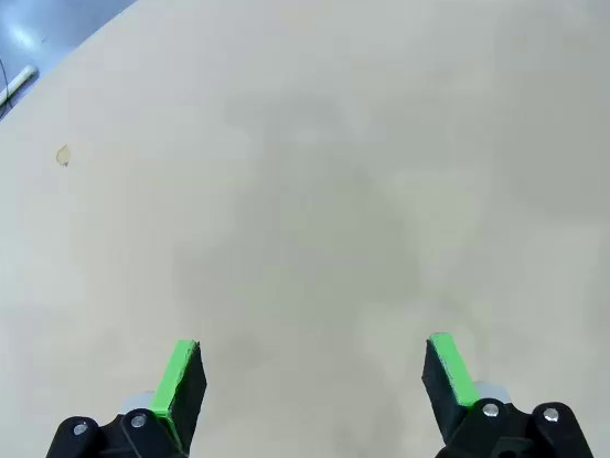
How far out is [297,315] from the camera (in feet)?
0.830

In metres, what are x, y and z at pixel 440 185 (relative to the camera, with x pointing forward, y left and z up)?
(0.252, -0.089, 0.028)

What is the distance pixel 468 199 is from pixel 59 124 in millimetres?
340

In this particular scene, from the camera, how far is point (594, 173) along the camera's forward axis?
238 millimetres

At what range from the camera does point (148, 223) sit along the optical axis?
0.276 meters

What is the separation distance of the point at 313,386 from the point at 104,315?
0.537 feet

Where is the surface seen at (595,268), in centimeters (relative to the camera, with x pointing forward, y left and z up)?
(22.9, -20.4, -2.7)

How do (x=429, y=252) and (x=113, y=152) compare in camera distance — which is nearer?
(x=429, y=252)

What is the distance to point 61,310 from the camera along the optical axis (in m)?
0.278

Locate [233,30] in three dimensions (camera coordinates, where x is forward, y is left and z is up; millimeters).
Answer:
(290, 58, 158)

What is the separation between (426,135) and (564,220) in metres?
0.115

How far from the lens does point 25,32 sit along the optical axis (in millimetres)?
1508

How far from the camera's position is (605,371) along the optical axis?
0.711 feet

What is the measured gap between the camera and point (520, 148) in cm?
24.8

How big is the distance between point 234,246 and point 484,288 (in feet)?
0.548

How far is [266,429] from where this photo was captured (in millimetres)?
244

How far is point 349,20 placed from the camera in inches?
10.94

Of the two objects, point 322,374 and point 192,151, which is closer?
point 322,374

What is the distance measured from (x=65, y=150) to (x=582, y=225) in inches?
16.16

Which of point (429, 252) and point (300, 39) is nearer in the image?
point (429, 252)

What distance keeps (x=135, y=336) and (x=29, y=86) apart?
1769mm
